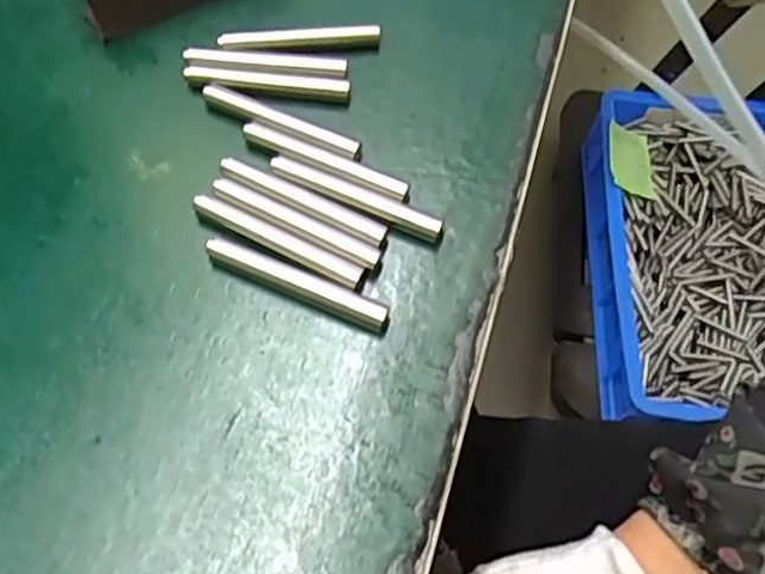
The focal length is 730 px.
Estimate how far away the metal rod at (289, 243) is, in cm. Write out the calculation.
Edge pixels: (193, 202), (362, 282)
Physical size ≈ 5.7 cm
Size in the image = √((362 - 193)² + (282 - 202)²) = 187 px
Depth = focal length · physical size / size in the image = 730 · 5.7 / 187 = 22.3 cm
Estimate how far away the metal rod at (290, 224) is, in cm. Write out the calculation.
Edge pixels: (213, 183), (380, 263)
Physical size ≈ 5.7 cm
Size in the image = √((380 - 213)² + (263 - 183)²) = 185 px
Depth = focal length · physical size / size in the image = 730 · 5.7 / 185 = 22.5 cm
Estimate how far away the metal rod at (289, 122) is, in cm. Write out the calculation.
Edge pixels: (202, 92), (361, 150)
Physical size ≈ 5.6 cm
Size in the image = √((361 - 202)² + (150 - 92)²) = 169 px
Depth = focal length · physical size / size in the image = 730 · 5.6 / 169 = 24.2 cm
